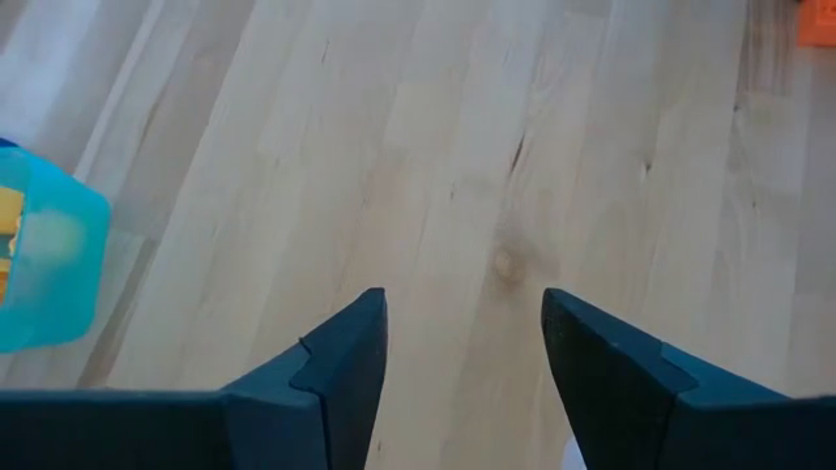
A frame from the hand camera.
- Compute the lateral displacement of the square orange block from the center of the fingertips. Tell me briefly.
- Should be 0.268 metres right.
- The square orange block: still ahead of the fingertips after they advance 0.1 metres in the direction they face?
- Yes.
